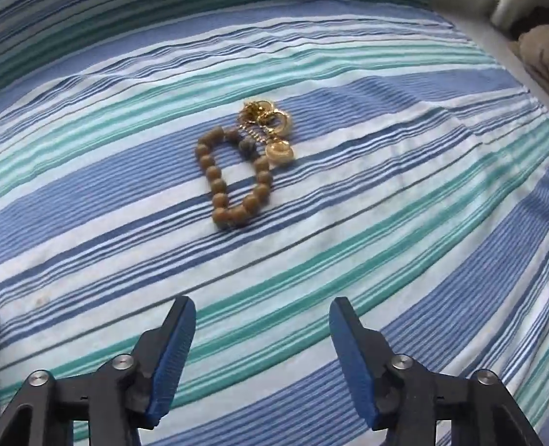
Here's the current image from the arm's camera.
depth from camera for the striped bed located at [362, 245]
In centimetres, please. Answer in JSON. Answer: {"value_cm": 19.0}
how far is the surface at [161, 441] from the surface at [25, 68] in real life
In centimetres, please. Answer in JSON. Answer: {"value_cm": 40.3}
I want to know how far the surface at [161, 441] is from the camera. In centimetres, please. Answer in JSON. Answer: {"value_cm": 12.4}
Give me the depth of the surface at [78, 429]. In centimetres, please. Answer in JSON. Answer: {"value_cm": 11.6}
